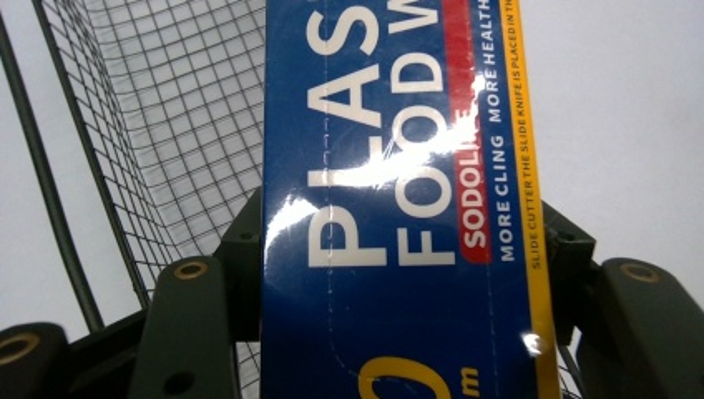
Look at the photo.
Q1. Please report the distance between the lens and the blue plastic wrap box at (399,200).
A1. 76 millimetres.

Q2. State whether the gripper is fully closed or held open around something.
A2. The gripper is held open around a blue box.

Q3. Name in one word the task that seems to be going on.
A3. Grasping

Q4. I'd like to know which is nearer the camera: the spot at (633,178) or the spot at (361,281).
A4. The spot at (361,281).

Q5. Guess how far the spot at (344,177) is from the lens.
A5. 77 millimetres.

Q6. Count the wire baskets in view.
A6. There is one wire basket.

